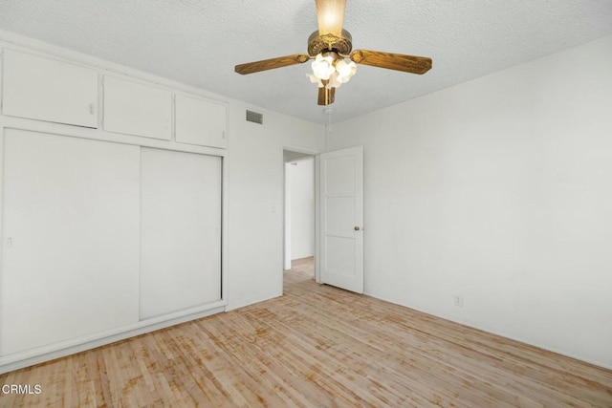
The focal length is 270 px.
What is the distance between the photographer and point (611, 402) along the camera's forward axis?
179cm

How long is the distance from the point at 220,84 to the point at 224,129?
0.53 meters

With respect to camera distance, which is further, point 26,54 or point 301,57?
point 26,54

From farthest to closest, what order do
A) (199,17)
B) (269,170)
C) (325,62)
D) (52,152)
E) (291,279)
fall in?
1. (291,279)
2. (269,170)
3. (52,152)
4. (199,17)
5. (325,62)

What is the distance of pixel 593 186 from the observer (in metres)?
2.21

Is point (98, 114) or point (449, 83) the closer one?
point (98, 114)

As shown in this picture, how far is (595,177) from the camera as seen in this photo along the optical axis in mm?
2201

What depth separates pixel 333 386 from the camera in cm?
196

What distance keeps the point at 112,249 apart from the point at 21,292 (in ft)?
2.15

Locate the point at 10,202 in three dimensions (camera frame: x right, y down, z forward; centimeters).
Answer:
(-233, -2, 212)

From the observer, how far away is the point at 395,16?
1907mm

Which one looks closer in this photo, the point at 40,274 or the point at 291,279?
the point at 40,274

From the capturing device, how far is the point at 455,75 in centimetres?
279

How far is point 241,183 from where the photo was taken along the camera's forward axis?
138 inches

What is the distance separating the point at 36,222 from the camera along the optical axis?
7.27 ft

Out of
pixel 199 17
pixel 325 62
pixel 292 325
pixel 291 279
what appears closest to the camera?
pixel 325 62

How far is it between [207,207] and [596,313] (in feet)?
12.5

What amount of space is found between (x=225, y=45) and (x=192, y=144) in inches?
47.9

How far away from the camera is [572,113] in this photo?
7.57 feet

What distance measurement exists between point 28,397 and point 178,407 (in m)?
1.07

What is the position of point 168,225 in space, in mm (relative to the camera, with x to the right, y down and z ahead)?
(-1527, 245, 2984)

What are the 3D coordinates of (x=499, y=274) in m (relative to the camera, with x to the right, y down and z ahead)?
(1.94, 0.71, 2.69)

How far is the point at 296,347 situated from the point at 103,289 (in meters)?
1.89
